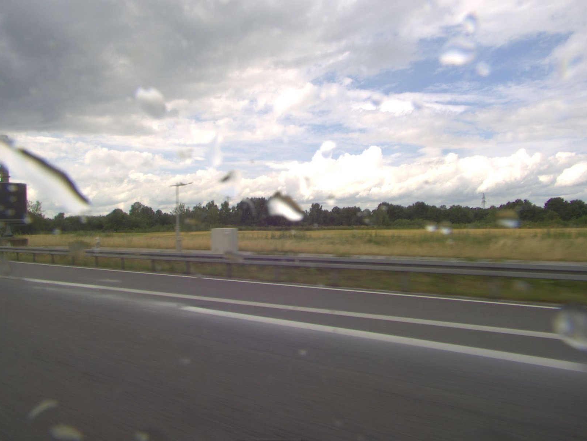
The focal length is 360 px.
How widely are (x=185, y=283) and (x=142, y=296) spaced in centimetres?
228

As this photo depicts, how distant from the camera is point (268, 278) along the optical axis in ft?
38.2

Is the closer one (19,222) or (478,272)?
(478,272)

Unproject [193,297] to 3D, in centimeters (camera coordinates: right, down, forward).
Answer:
(-233, 173, 826)

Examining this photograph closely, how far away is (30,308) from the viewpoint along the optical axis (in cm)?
692

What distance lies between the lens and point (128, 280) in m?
11.2

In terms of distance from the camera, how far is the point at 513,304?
7.86 metres

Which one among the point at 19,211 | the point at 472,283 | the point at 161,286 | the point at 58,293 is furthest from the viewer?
the point at 19,211

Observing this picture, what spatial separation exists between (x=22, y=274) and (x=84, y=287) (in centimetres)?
518

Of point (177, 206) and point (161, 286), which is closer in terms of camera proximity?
point (161, 286)

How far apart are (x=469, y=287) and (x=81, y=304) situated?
10305 millimetres

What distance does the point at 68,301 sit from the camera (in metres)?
7.80

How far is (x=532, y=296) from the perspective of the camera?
28.7 feet

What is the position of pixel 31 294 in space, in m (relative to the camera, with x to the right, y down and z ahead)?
(-6.59, 1.78, 8.65)

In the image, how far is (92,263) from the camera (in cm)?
1771

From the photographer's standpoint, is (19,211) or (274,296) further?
(19,211)

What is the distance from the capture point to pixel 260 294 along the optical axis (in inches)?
352

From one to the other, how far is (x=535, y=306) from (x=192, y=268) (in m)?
11.7

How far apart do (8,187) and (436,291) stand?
3321 centimetres

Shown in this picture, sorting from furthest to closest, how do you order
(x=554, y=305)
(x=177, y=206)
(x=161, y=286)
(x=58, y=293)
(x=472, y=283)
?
1. (x=177, y=206)
2. (x=472, y=283)
3. (x=161, y=286)
4. (x=58, y=293)
5. (x=554, y=305)

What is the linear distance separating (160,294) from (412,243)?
2850cm

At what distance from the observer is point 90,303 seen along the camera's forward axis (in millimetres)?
7585

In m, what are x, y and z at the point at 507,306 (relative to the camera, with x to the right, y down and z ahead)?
(4.39, 1.69, 7.65)
